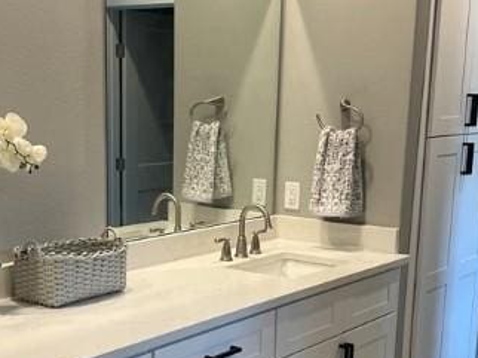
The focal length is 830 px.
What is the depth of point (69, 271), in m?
2.35
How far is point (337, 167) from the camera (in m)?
3.26
